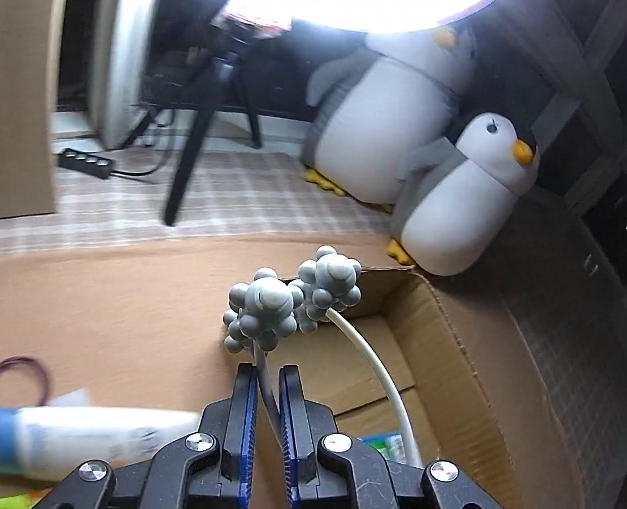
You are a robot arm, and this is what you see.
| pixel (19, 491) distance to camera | 122 millimetres |
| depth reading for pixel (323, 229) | 401 millimetres |
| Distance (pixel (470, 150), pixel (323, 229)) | 189 millimetres |
